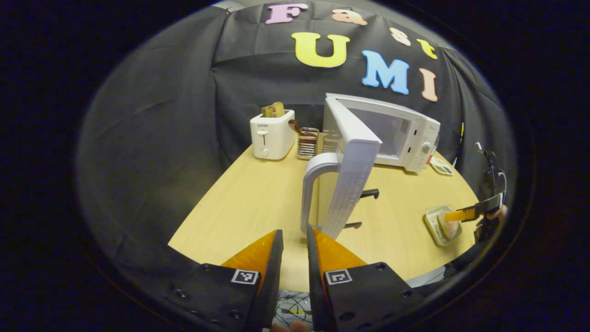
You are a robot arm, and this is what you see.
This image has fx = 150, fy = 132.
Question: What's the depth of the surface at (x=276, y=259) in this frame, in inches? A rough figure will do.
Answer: 3 inches

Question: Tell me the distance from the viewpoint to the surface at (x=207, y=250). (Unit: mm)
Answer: 226 millimetres

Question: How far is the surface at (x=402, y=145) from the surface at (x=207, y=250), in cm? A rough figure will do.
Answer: 71 centimetres

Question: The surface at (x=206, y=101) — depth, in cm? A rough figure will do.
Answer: 67 centimetres

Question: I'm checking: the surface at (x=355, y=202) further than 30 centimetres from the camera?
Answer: no

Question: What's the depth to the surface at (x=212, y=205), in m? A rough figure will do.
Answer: 0.34 metres

